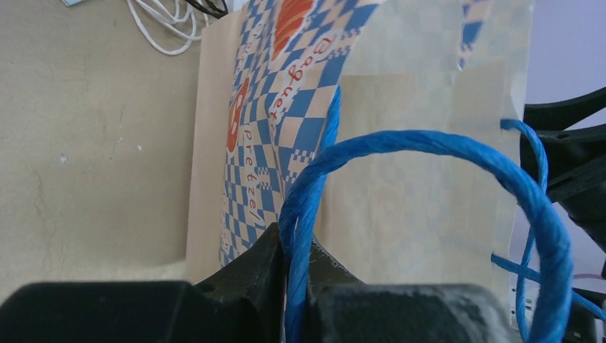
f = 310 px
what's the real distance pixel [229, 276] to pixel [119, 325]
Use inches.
Around 2.0in.
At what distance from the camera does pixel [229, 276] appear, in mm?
Its depth is about 79mm.
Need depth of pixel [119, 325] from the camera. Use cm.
About 3.0cm.
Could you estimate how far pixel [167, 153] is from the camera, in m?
Looks like 0.370m.
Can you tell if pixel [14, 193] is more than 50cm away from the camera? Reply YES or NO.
NO
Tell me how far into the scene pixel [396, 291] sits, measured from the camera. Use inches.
I'd say 1.3in.
